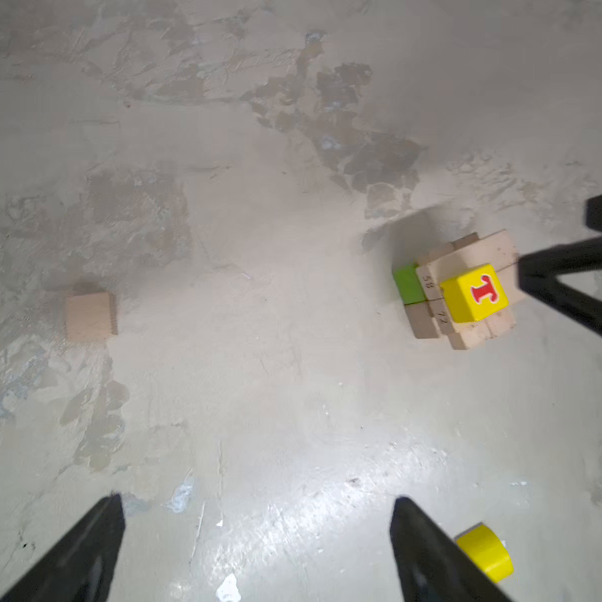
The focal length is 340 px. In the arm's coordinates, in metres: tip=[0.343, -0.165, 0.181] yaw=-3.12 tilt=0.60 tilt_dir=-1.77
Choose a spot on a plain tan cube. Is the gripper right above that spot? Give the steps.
Plain tan cube: pixel (91, 310)
Where the gripper would land: (222, 387)
Error right in the picture ≈ -0.092 m
Error up in the picture ≈ 0.054 m
Picture right, in the arm's axes = (cos(yaw), sin(yaw)) = (cos(-3.12), sin(-3.12)) = (-1.000, -0.022)
Picture up, in the arm's axes = (-sin(yaw), cos(yaw)) = (0.022, -1.000)
Move = error right × picture right + error up × picture up = -0.092 × (-1.000, -0.022) + 0.054 × (0.022, -1.000) = (0.093, -0.052) m
Goal = tip + move = (0.343, -0.165) + (0.093, -0.052) = (0.436, -0.217) m
Distance to move = √(0.093² + (-0.052)²) = 0.107 m
Lined up (within 0.02 m)? 0.107 ≥ 0.02, so no
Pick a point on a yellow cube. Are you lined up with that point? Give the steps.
Yellow cube: pixel (475, 297)
Where the gripper would land: (222, 387)
Error right in the picture ≈ 0.160 m
Error up in the picture ≈ 0.060 m
Picture right, in the arm's axes = (cos(yaw), sin(yaw)) = (cos(-3.12), sin(-3.12)) = (-1.000, -0.022)
Picture up, in the arm's axes = (-sin(yaw), cos(yaw)) = (0.022, -1.000)
Move = error right × picture right + error up × picture up = 0.160 × (-1.000, -0.022) + 0.060 × (0.022, -1.000) = (-0.159, -0.064) m
Goal = tip + move = (0.343, -0.165) + (-0.159, -0.064) = (0.184, -0.229) m
Distance to move = √((-0.159)² + (-0.064)²) = 0.171 m
Lined up (within 0.02 m)? 0.171 ≥ 0.02, so no
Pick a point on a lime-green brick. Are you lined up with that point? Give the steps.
Lime-green brick: pixel (405, 277)
Where the gripper would land: (222, 387)
Error right in the picture ≈ 0.152 m
Error up in the picture ≈ 0.082 m
Picture right, in the arm's axes = (cos(yaw), sin(yaw)) = (cos(-3.12), sin(-3.12)) = (-1.000, -0.022)
Picture up, in the arm's axes = (-sin(yaw), cos(yaw)) = (0.022, -1.000)
Move = error right × picture right + error up × picture up = 0.152 × (-1.000, -0.022) + 0.082 × (0.022, -1.000) = (-0.150, -0.085) m
Goal = tip + move = (0.343, -0.165) + (-0.150, -0.085) = (0.193, -0.250) m
Distance to move = √((-0.150)² + (-0.085)²) = 0.172 m
Lined up (within 0.02 m)? 0.172 ≥ 0.02, so no
